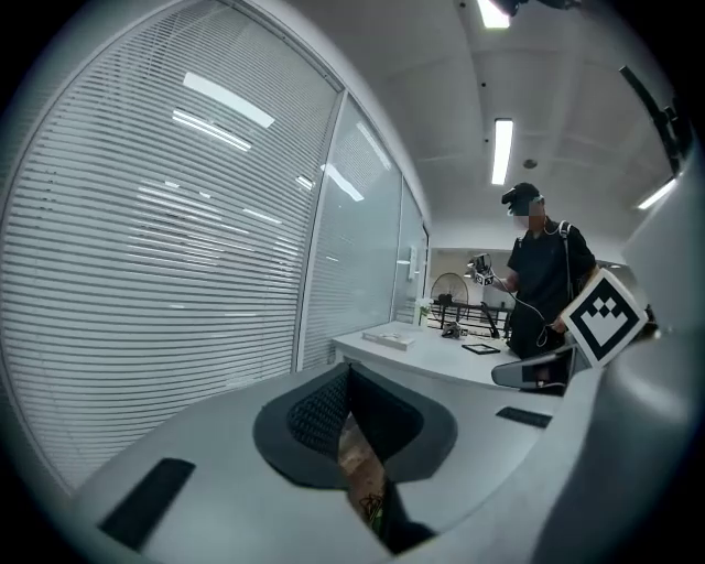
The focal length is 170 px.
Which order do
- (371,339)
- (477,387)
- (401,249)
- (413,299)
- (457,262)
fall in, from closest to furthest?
(477,387)
(371,339)
(401,249)
(413,299)
(457,262)

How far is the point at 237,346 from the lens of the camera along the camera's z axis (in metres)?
0.458

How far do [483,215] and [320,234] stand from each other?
363.6 cm

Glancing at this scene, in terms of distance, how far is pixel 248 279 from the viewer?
19.38 inches

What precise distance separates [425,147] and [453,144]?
1.477 ft

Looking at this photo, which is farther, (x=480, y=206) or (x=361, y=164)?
(x=480, y=206)

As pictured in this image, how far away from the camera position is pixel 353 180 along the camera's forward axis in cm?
90.2

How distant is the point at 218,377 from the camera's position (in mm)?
397

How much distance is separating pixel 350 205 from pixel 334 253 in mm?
319

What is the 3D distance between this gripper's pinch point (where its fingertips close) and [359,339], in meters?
0.770

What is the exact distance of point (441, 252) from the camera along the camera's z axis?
11.907 feet

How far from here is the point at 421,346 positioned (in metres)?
0.812

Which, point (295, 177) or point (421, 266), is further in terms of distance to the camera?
point (421, 266)

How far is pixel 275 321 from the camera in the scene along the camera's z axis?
1.904ft

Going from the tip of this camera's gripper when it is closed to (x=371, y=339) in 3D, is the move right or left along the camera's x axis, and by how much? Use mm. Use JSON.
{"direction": "right", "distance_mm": 102}

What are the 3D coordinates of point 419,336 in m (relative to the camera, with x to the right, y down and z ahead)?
(0.444, 0.354, 1.010)

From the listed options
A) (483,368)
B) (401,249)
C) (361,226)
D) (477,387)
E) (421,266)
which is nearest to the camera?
(477,387)

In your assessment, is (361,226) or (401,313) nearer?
(361,226)

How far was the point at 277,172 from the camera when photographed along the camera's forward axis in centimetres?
53.1

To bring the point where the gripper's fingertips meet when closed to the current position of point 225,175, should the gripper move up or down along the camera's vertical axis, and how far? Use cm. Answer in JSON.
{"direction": "up", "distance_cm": 38.2}

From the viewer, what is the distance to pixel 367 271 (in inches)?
42.91

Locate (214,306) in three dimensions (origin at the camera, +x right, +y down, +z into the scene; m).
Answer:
(-0.398, 0.072, 0.404)

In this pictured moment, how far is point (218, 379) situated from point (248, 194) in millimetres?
604

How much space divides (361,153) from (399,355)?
4.043ft

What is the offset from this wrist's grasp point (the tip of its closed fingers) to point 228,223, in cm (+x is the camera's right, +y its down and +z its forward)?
(-37.8, -23.3, 31.3)

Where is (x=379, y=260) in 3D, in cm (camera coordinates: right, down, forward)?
(21.4, -16.2, 122.5)

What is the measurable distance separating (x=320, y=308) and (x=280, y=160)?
25.57 inches
